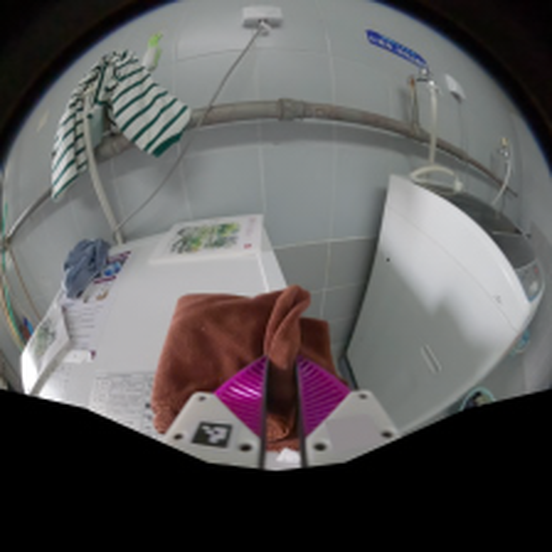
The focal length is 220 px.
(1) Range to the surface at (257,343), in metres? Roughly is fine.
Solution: around 0.19 m
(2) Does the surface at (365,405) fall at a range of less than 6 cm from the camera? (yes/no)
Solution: no
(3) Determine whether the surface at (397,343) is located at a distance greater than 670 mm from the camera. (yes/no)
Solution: no
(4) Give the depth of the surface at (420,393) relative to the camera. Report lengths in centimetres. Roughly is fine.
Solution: around 39 cm
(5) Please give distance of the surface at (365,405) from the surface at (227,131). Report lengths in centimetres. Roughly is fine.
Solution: around 55 cm
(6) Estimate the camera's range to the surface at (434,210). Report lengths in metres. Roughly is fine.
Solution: around 0.34 m
